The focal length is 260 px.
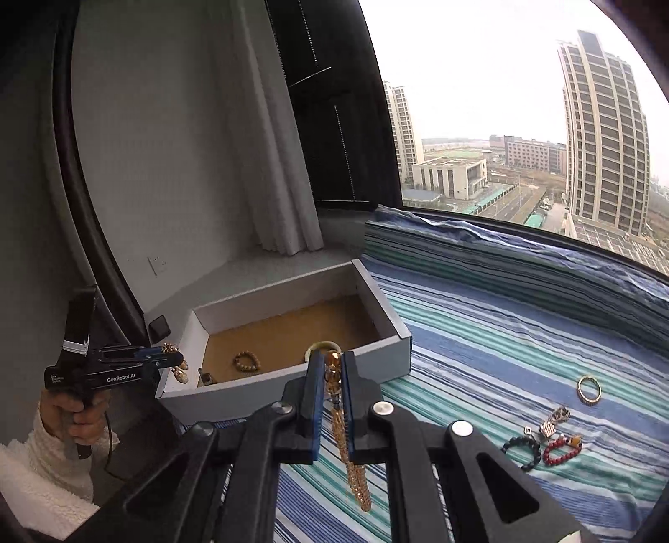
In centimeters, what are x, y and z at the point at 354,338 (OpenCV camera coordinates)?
(5.0, 10.9, 55.8)

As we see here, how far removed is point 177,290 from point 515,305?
1221mm

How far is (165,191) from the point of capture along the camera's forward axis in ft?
2.715

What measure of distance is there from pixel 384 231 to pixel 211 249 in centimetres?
74.9

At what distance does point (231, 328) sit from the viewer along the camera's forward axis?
674mm

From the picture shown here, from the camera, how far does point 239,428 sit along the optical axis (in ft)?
0.243

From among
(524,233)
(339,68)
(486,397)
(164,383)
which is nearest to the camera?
(486,397)

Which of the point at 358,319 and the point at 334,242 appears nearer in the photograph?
the point at 358,319

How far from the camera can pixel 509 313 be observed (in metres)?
0.495

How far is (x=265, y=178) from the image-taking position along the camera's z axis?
0.873 metres

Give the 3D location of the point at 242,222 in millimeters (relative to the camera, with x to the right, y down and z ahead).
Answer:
(-414, -305, 1117)

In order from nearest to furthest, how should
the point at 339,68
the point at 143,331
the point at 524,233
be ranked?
the point at 524,233 → the point at 339,68 → the point at 143,331

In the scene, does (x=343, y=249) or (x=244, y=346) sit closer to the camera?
(x=244, y=346)

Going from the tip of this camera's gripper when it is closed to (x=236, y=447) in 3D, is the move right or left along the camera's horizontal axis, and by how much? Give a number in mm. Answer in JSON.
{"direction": "left", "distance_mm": 31}

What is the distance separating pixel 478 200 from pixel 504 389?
0.578 metres

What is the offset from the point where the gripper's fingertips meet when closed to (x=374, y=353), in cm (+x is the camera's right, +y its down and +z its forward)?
(6.7, 6.7, 26.9)

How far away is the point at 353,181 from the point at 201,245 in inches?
27.36

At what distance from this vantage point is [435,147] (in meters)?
0.679

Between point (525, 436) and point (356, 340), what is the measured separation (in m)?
0.399

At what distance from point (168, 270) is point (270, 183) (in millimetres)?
565

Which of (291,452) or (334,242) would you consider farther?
(334,242)

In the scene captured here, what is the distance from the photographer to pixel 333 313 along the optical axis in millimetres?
644

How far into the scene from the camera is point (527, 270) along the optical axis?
49.5 centimetres

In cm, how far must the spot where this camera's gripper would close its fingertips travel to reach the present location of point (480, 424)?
35.8

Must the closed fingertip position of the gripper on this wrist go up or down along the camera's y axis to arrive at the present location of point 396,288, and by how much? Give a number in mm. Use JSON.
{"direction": "up", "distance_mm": 37}

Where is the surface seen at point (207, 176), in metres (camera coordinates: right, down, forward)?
(-0.532, -0.479, 0.935)

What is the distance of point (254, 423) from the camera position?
0.073 m
